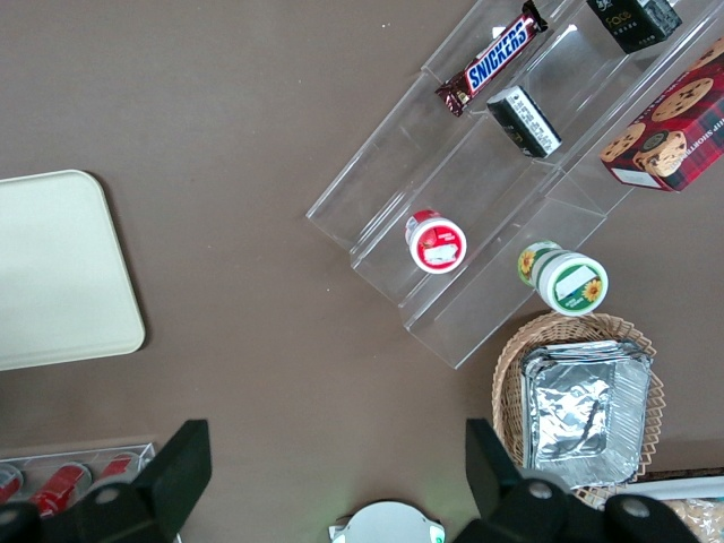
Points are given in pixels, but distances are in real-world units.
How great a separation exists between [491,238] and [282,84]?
0.320 meters

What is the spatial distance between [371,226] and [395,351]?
0.184 meters

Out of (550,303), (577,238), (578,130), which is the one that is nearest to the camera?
(550,303)

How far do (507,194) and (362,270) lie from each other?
214 mm

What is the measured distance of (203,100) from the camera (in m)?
0.537

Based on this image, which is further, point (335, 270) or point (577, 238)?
point (335, 270)

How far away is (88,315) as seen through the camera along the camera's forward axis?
0.606 m

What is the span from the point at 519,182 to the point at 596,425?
340 mm

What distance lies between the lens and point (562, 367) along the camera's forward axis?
0.576 m

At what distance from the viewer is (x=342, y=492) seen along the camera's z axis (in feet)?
2.307

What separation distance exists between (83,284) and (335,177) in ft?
1.185

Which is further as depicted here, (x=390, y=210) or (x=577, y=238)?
(x=390, y=210)

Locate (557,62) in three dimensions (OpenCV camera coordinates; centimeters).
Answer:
(21.9, -23.9, 52.6)

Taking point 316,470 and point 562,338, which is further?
point 316,470

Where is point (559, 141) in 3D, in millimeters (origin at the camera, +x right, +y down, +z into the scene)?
(178, -118, 422)

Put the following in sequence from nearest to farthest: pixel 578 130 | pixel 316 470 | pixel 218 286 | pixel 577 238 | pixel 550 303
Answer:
pixel 550 303 < pixel 577 238 < pixel 578 130 < pixel 218 286 < pixel 316 470

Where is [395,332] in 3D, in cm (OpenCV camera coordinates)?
(3.7, 9.0, 63.2)

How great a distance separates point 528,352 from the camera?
59.8 centimetres

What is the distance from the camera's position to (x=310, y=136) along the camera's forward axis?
553mm

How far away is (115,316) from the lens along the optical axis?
608 millimetres

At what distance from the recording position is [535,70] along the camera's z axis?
51.8 cm

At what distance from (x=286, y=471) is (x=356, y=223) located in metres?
0.399

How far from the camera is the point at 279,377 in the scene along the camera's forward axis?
64.4cm
